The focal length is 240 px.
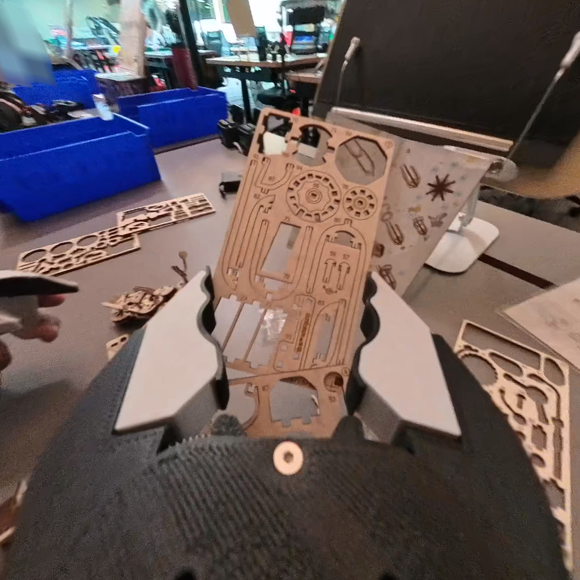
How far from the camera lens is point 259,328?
0.901ft

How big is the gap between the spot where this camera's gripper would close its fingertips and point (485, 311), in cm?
26.4

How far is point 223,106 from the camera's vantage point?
79.2 cm

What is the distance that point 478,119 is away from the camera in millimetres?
229

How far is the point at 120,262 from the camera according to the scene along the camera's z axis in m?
0.367

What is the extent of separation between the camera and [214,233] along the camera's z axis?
41.2cm

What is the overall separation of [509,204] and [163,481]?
2374 mm

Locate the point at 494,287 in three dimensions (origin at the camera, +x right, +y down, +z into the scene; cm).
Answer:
(25.8, -0.3, 30.8)

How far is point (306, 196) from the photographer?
15.3cm

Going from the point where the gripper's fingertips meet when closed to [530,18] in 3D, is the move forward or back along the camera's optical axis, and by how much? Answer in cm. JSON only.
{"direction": "forward", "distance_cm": 4.6}

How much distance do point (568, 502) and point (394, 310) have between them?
213 millimetres

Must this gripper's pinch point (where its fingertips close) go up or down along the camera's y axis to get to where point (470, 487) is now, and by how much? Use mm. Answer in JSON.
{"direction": "down", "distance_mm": 54}

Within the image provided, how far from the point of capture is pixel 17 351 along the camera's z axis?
0.266 meters

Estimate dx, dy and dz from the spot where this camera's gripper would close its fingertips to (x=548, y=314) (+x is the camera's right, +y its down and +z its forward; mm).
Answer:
(293, 42, 123)

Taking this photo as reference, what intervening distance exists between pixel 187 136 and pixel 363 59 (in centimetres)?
67.0

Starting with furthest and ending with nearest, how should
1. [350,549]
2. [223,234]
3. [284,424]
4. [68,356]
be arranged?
[223,234] → [68,356] → [284,424] → [350,549]

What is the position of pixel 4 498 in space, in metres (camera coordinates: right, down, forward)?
(-0.212, 0.155, 0.180)

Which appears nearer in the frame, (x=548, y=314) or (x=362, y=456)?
(x=362, y=456)

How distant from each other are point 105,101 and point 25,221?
30.46 inches

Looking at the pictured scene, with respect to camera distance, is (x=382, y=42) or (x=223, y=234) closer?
(x=382, y=42)

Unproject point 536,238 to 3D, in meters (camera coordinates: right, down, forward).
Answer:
(0.377, -0.079, 0.373)

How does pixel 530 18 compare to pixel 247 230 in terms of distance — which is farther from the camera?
pixel 530 18

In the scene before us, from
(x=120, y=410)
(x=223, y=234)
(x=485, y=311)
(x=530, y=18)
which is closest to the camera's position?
(x=120, y=410)

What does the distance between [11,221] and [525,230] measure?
90.4 centimetres

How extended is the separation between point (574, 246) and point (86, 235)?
0.766 meters

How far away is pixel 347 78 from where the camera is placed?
0.311 metres

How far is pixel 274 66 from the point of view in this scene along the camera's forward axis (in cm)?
192.1
